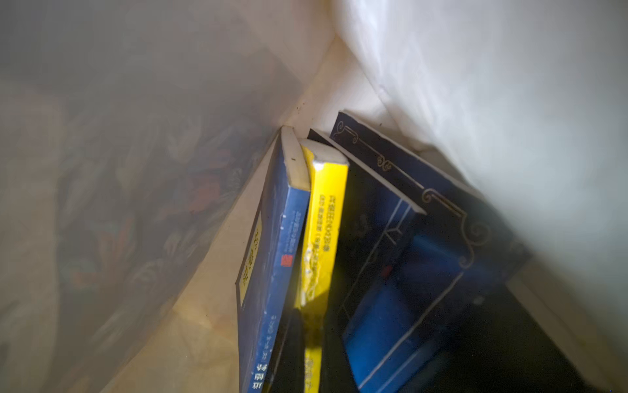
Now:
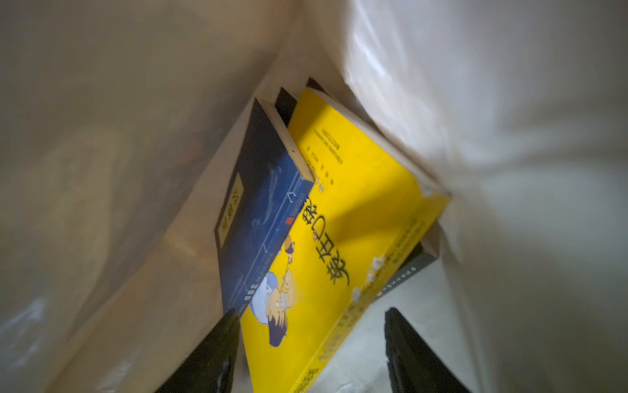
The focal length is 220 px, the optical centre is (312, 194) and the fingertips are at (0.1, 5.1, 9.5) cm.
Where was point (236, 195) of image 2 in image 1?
[257, 237]
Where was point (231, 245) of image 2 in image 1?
[249, 302]
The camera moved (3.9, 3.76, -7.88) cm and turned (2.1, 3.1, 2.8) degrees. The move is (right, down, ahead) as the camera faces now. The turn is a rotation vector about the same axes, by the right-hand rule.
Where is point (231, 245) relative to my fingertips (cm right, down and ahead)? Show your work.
Match in image 1: (249, 302)
Lens distortion: small
With the camera's turn undone = (249, 302) rotated by (-2.1, -3.1, -2.8) degrees = (240, 318)
Parallax in y = 318 - 245 = 73 px
Pixels from centre = 318 - 194 = 124 px
Depth = (focal length * move down - pixels from centre * move ahead) / parallax = (220 * 3.76 - 124 * (-7.88)) / 73 = (827.2 - (-977.12)) / 73 = 1804.32 / 73 = 24.7 cm
Right of the camera: about -9.1 cm
Down from the camera: about 5.3 cm
Offset = (right, down, depth) - fingertips = (-9.1, 5.3, 24.7) - (0.1, 5.1, 9.5) = (-9.2, 0.2, 15.2) cm
Would the fingertips close on that exact spot? no
